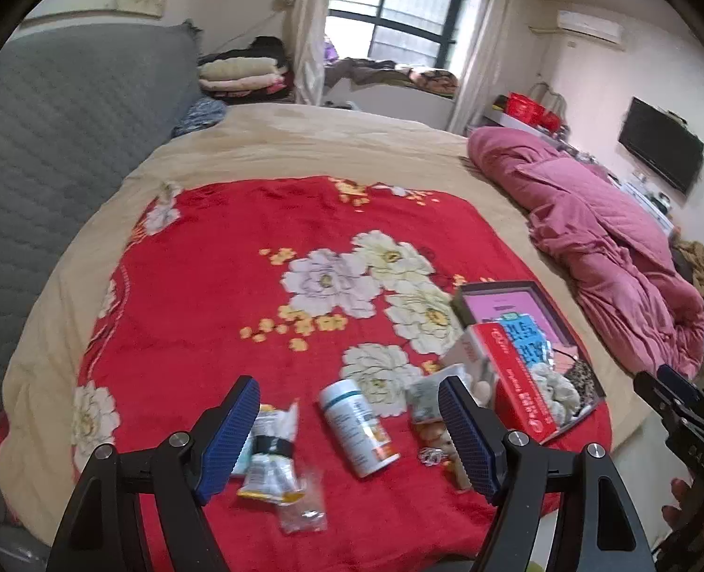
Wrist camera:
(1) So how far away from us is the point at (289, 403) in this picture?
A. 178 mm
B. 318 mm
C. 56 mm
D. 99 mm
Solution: B.
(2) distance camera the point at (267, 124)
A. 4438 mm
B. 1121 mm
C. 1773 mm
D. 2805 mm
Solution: B.
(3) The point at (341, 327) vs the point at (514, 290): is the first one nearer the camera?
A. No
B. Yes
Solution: B.
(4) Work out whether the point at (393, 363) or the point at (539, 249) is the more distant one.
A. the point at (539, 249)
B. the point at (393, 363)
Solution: A.
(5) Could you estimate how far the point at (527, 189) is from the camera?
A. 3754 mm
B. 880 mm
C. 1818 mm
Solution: B.
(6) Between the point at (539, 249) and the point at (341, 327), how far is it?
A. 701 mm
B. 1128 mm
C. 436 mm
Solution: A.
